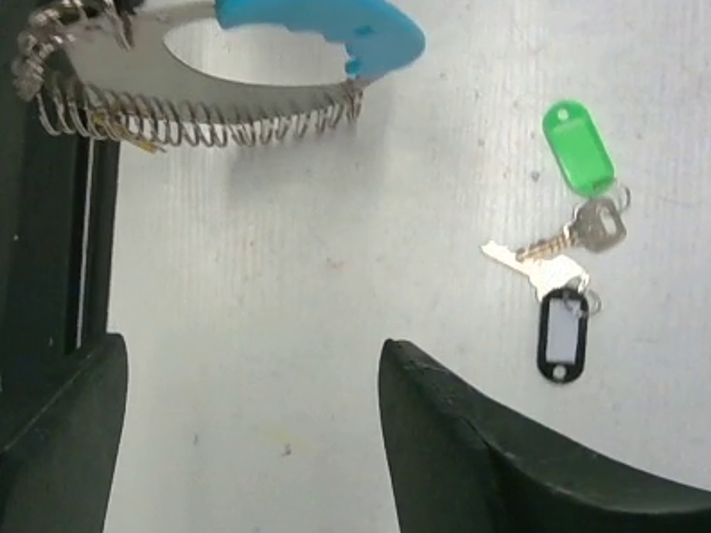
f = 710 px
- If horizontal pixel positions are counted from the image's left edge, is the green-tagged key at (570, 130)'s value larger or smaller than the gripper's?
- Larger.
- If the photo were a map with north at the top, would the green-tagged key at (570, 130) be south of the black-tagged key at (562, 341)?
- No.
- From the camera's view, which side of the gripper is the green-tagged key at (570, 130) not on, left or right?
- Left.
